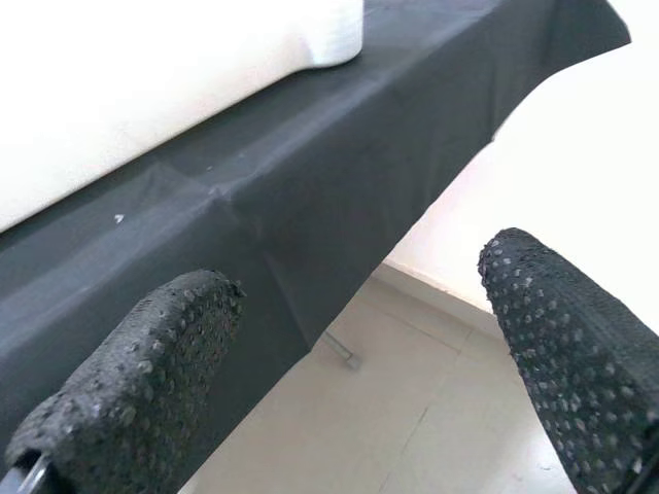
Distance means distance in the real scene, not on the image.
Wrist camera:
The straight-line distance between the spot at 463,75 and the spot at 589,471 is 24.7 centimetres.
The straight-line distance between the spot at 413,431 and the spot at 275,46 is 79.3 centimetres.
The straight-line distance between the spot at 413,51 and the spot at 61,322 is 22.0 centimetres.
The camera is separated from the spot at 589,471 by 6.6 centimetres.
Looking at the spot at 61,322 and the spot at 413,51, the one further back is the spot at 413,51.
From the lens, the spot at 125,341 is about 6.5 centimetres away.
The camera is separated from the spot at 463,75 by 26.4 centimetres.
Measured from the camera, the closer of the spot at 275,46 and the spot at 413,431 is the spot at 275,46.
